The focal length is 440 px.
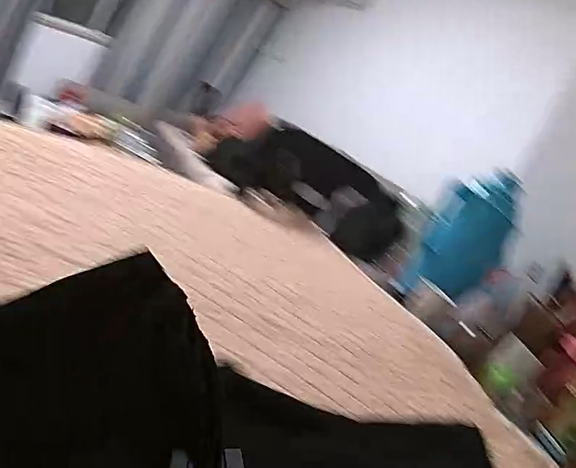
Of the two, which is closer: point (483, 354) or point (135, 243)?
point (135, 243)

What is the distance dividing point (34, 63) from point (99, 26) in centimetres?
72.0

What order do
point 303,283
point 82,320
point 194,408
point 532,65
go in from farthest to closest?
point 532,65, point 303,283, point 82,320, point 194,408

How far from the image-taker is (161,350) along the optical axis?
148 millimetres

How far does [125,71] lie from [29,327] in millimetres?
4405

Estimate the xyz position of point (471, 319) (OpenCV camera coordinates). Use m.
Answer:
(0.364, 0.144, 0.808)

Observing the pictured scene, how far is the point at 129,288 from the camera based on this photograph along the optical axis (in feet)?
0.530

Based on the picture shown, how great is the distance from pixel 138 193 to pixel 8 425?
44.4cm

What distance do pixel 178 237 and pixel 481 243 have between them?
2.104 ft

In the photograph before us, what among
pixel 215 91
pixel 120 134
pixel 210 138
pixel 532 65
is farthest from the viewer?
pixel 215 91

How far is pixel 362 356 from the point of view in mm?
489

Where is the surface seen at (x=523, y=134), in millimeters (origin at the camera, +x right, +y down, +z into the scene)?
(1396, -659, 2331)

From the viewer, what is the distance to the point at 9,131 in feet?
1.740

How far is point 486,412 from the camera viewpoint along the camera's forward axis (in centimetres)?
55.8

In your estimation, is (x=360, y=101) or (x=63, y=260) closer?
(x=63, y=260)

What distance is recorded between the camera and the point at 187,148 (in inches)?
123.75

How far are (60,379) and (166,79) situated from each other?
177.87 inches

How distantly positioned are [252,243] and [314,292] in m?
0.112

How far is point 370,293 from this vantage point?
2.476 ft

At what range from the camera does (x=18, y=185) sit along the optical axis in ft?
1.281

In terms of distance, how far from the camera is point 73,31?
356.7cm

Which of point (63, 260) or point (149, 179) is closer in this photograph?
point (63, 260)

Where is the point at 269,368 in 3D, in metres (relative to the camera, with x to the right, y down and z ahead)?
(-0.014, 0.107, 0.344)
